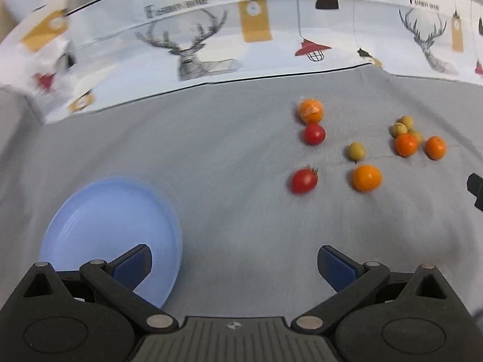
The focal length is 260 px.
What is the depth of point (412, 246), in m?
0.251
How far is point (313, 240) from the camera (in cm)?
27.3
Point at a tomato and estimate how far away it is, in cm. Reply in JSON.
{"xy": [305, 178], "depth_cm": 29.5}
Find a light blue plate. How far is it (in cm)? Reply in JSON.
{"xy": [113, 215], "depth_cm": 29.5}
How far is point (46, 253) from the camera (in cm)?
25.3
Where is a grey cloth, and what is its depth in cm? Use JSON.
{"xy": [221, 148], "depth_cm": 35.1}
